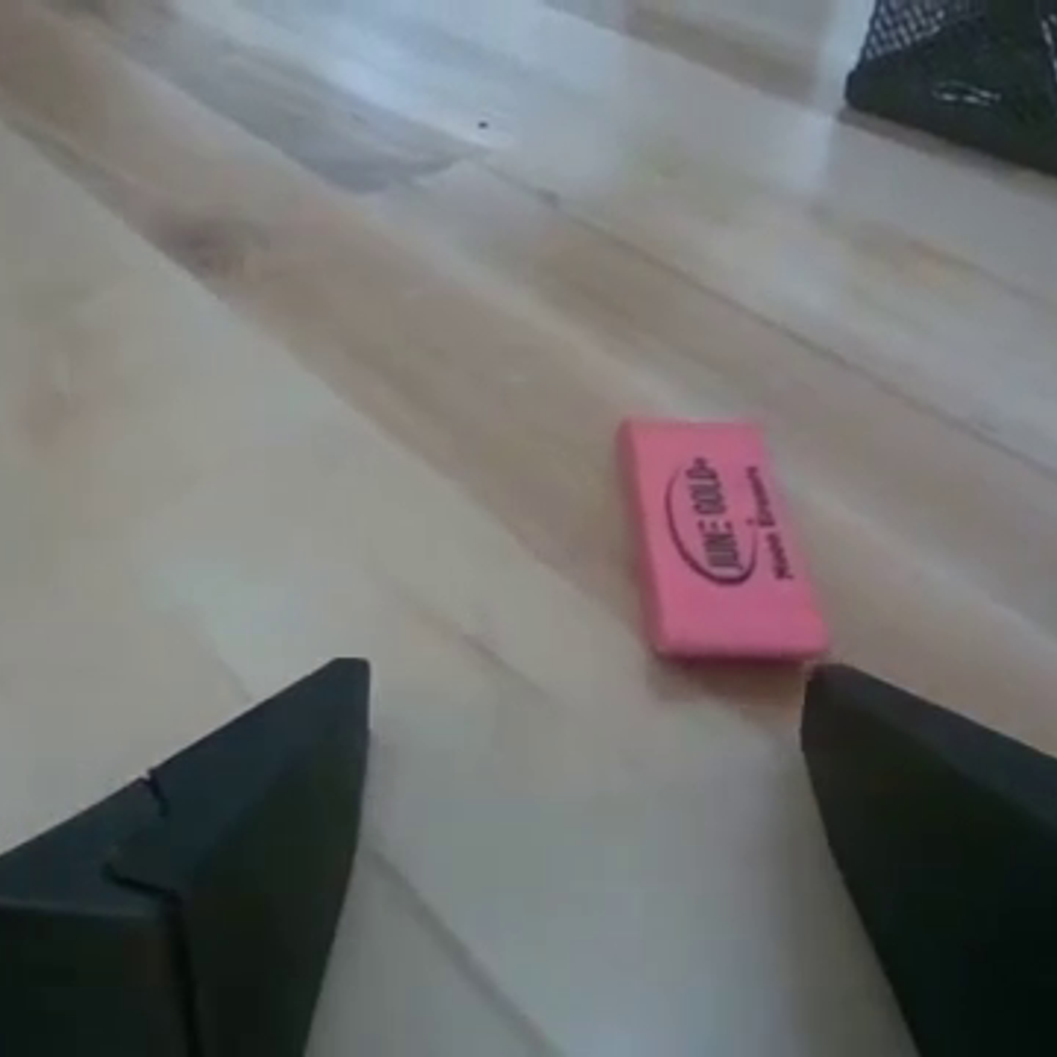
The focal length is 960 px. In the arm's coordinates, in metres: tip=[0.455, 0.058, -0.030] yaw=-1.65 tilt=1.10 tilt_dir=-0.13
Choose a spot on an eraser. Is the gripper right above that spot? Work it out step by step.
Eraser: at (720, 535)
Going straight down, the gripper lands at: (594, 694)
Gap right in the image ≈ 0.014 m
Gap up in the image ≈ 0.016 m
Image right, in the arm's axes = (cos(yaw), sin(yaw)) = (cos(-1.65), sin(-1.65)) = (-0.079, -0.997)
Image up, in the arm's axes = (-sin(yaw), cos(yaw)) = (0.997, -0.079)
Move = gap right * image right + gap up * image up = 0.014 * (-0.079, -0.997) + 0.016 * (0.997, -0.079) = (0.015, -0.015) m
Target = tip + move = (0.455, 0.058) + (0.015, -0.015) = (0.470, 0.043) m
Distance to move = sqrt(0.015^2 + (-0.015)^2) = 0.021 m
Lined up (within 0.02 m)? 0.021 >= 0.02, so no
